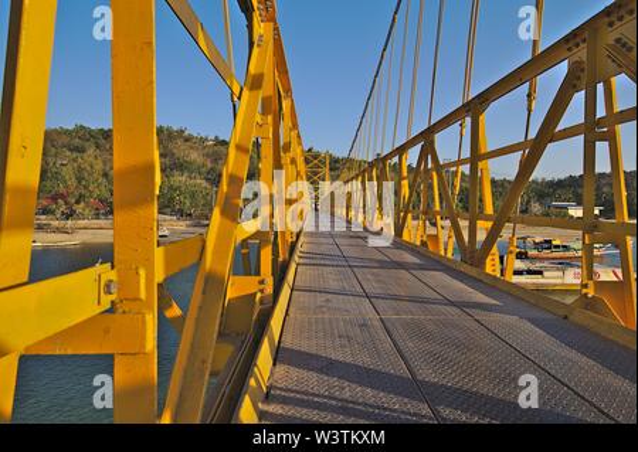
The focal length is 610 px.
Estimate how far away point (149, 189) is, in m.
2.073
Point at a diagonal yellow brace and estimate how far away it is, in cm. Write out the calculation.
Location: (216, 258)
Edges: (182, 420), (267, 26)
Span in pixels = sqrt((267 - 182)**2 + (420 - 26)**2) = 403 px
Real span ~ 170.0 cm
Depth = focal length * real span / span in pixels = 610 * 170.0 / 403 = 257.3 cm
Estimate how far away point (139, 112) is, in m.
2.060
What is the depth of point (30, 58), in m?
1.823
